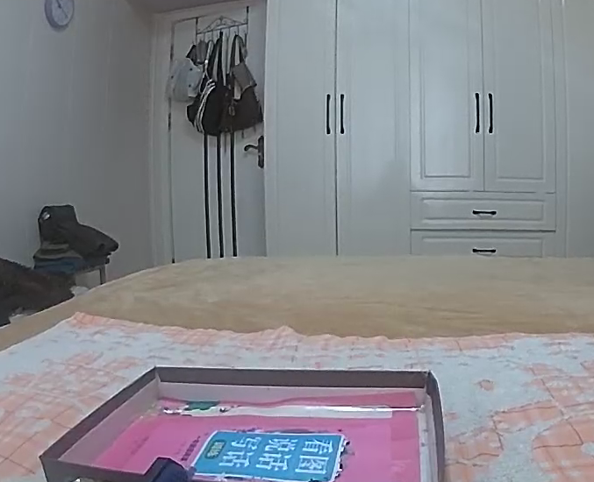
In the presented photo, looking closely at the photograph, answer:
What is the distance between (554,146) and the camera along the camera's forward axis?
2665mm

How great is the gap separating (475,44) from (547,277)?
1824mm

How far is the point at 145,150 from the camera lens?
3668mm

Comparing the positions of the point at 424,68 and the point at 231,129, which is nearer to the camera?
the point at 424,68

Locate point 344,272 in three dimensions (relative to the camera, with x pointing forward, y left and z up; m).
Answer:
(1.501, -0.132, -0.089)

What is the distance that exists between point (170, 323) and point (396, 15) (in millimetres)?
2446

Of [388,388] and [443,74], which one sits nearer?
[388,388]

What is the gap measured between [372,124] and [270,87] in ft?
2.024

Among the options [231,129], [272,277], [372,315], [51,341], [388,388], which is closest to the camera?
[388,388]

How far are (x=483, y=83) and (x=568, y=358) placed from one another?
2419 millimetres

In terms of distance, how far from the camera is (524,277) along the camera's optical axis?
134.5cm

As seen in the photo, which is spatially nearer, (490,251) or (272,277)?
(272,277)

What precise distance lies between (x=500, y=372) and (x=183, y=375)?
0.362 metres

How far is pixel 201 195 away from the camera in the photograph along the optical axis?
11.986 ft

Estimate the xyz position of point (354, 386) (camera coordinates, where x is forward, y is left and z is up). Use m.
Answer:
(0.529, -0.056, -0.146)

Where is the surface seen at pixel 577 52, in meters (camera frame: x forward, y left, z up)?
(2.594, -1.495, 1.117)

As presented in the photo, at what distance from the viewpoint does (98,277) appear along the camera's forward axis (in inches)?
105.80

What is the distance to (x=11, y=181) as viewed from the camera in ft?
7.640

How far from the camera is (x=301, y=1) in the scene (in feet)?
9.514

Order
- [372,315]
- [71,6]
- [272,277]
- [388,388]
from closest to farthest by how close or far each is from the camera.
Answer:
[388,388] → [372,315] → [272,277] → [71,6]

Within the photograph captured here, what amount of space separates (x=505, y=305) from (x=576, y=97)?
2160mm

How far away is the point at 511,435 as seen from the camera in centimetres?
42.5

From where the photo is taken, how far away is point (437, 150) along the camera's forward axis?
2810 millimetres
